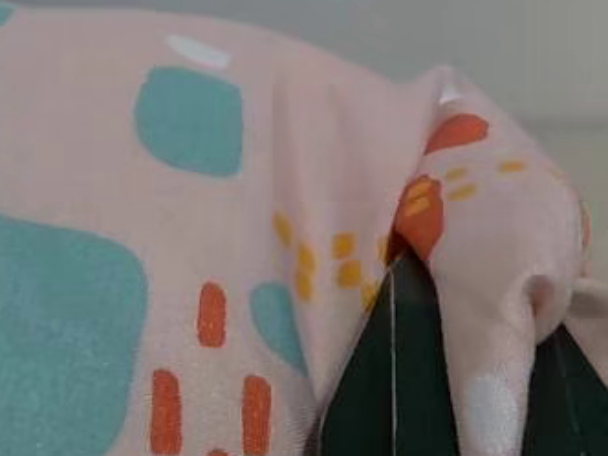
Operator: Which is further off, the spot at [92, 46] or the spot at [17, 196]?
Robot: Between the spot at [17, 196] and the spot at [92, 46], the one that lies farther from the camera is the spot at [92, 46].
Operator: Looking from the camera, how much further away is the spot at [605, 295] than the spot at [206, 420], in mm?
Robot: The depth gap between the spot at [206, 420] and the farther spot at [605, 295] is 29 millimeters.
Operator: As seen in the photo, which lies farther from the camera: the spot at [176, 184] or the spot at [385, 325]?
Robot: Checking the spot at [176, 184] against the spot at [385, 325], the farther from the camera turns out to be the spot at [176, 184].
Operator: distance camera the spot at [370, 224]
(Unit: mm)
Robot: The spot at [370, 224] is at a depth of 104 millimeters.
